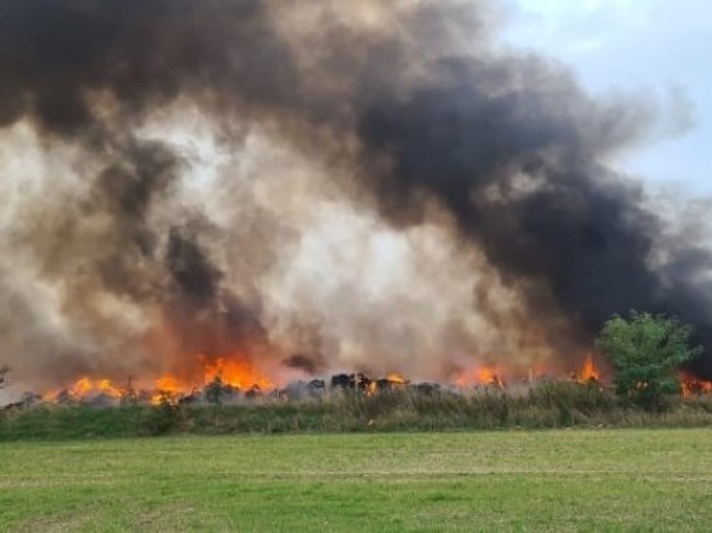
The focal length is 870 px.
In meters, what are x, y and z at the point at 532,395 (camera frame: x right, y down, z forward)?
(10.02, 7.34, 49.00)

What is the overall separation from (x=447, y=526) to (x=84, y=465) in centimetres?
1662

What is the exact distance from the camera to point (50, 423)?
164ft

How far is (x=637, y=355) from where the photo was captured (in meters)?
49.0

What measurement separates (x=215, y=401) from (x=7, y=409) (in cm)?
1238

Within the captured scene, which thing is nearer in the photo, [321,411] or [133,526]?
[133,526]

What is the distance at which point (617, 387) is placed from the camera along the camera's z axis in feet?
162

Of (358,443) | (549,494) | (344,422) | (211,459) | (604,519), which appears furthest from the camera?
(344,422)

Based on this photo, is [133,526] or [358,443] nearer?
[133,526]

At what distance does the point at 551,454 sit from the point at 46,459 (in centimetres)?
1652

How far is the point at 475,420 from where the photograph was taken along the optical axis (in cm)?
4647

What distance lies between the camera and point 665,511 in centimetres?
1383

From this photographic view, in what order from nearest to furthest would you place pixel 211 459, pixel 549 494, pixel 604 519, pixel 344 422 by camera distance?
pixel 604 519, pixel 549 494, pixel 211 459, pixel 344 422

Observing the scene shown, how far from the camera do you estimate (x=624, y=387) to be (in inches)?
1927

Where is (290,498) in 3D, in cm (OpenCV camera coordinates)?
(-123, 440, 1659)

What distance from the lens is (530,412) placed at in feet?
154

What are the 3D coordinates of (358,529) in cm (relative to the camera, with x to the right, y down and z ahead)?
(5, 392, 1301)

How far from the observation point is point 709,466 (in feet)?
67.3

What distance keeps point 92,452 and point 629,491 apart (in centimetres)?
2260

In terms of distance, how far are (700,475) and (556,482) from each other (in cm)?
338

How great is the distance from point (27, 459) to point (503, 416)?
2572cm

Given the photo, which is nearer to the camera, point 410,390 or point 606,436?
point 606,436

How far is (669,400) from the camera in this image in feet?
160
